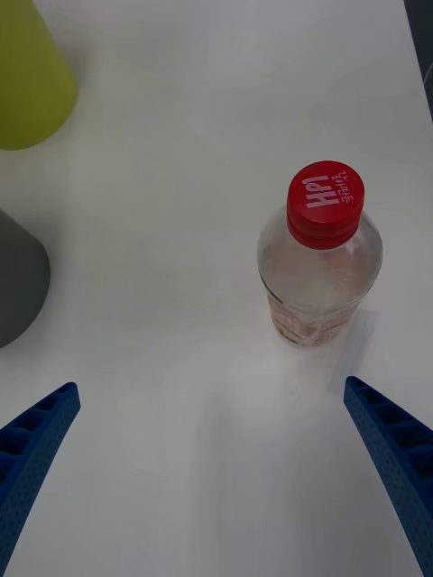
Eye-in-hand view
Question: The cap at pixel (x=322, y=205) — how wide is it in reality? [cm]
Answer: Just about 2.9 cm.

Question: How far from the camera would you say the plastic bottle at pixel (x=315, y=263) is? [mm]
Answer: It's about 170 mm away.

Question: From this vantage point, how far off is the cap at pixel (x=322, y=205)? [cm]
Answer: 13.9 cm.

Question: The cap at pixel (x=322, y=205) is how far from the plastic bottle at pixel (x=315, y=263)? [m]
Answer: approx 0.038 m

